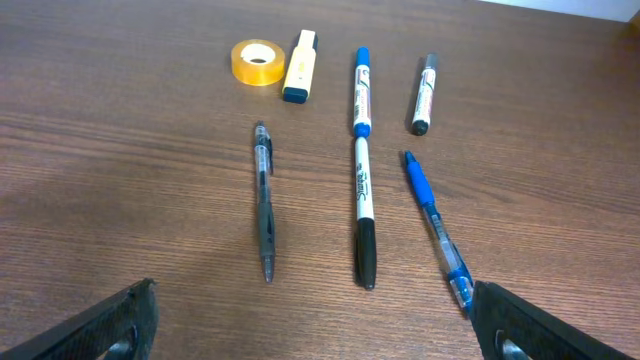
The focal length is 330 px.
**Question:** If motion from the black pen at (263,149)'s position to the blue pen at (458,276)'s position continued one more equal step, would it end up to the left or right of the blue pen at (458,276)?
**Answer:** right

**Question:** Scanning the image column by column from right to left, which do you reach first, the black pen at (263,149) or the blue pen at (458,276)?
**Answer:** the blue pen

